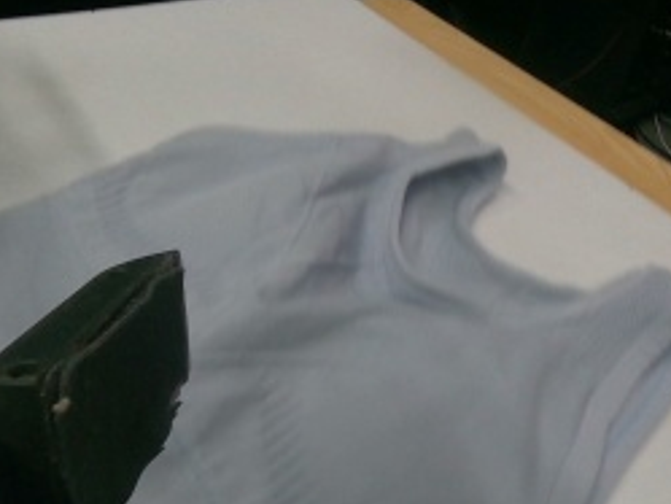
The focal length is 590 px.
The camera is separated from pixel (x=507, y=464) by 24 cm.
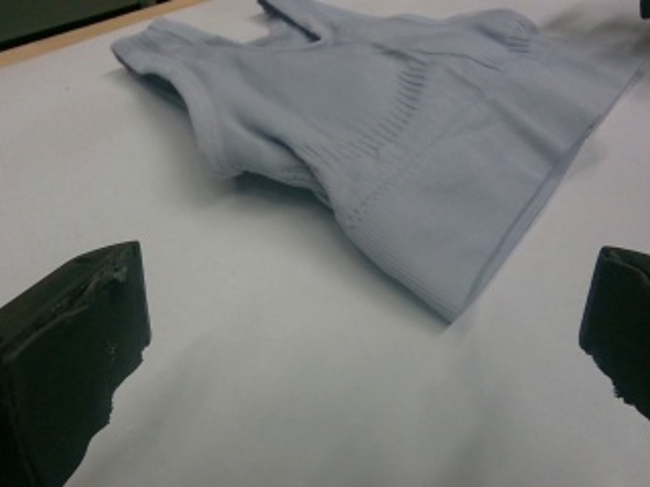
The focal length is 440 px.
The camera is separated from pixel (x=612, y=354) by 8 cm.
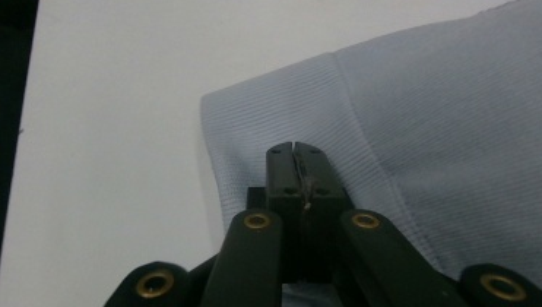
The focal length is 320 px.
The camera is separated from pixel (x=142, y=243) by 12 cm.
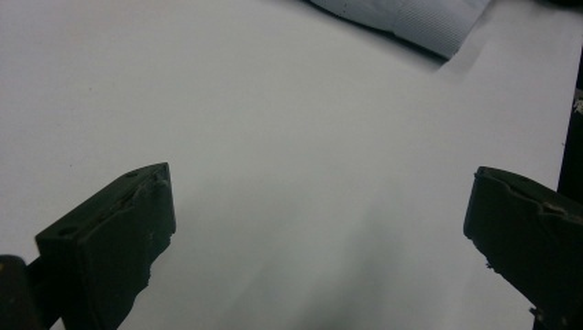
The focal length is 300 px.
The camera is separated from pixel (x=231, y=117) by 19 cm.
